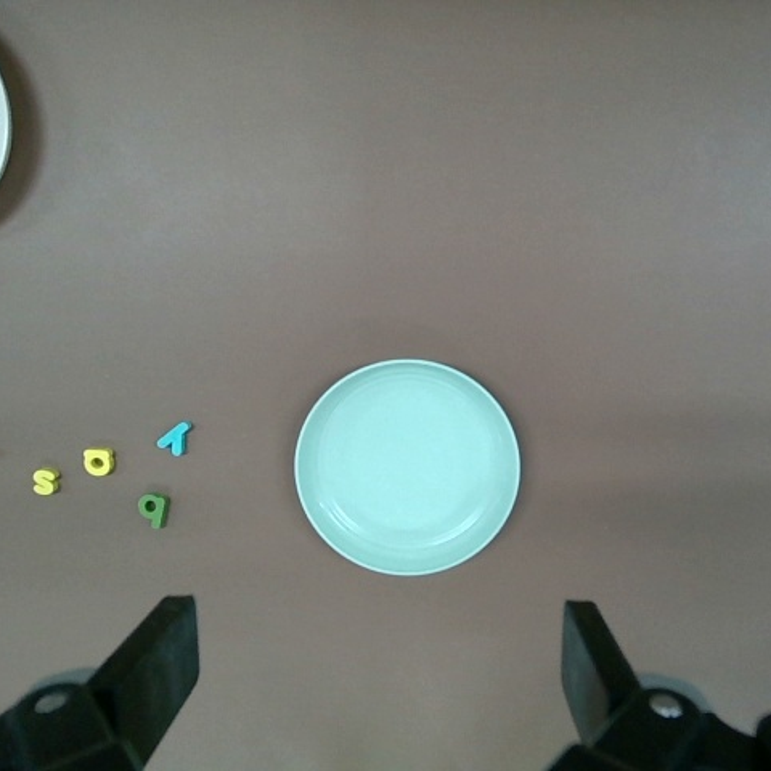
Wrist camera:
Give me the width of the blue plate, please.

19.7 centimetres.

